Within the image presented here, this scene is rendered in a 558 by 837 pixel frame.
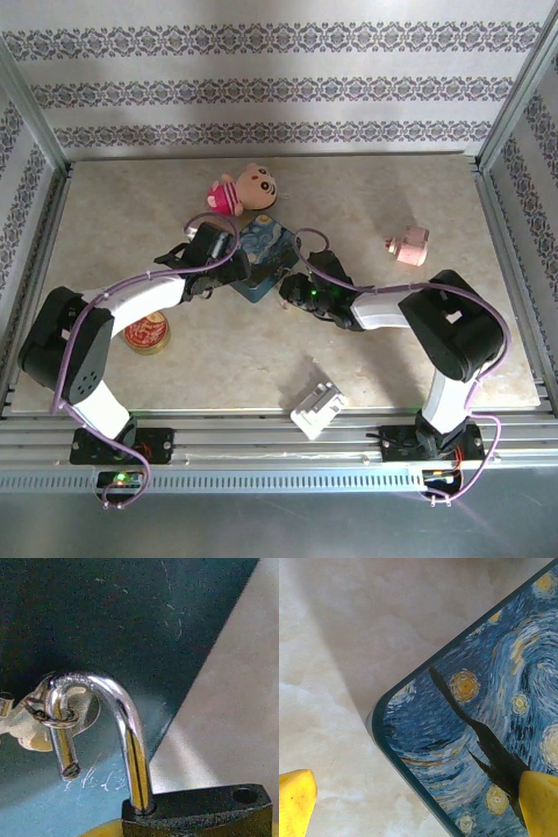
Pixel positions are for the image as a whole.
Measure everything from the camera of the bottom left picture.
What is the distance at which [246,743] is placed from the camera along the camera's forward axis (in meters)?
0.098

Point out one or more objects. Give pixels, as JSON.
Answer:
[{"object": "blue painted tin", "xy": [30, 569]}]

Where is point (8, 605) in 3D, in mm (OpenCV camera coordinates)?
(-22, -16, 67)

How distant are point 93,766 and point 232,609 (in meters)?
0.060

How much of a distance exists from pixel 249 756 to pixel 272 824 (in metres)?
0.023

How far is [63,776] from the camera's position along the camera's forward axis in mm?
89

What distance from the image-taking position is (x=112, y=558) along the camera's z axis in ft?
0.241

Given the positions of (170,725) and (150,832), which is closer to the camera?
(150,832)

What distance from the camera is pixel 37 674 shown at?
8.0 centimetres

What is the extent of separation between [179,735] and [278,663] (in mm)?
40

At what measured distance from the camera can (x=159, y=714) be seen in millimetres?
112

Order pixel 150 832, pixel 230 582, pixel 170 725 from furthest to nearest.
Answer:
pixel 170 725
pixel 230 582
pixel 150 832

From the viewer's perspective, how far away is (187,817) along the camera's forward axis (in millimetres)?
74

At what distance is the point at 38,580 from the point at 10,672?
1.9 cm

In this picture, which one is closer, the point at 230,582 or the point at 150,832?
the point at 150,832

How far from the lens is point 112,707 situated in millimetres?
77

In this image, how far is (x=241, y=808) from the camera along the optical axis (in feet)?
0.244

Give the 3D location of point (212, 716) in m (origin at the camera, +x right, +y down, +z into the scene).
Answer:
(0.022, 0.006, 0.107)
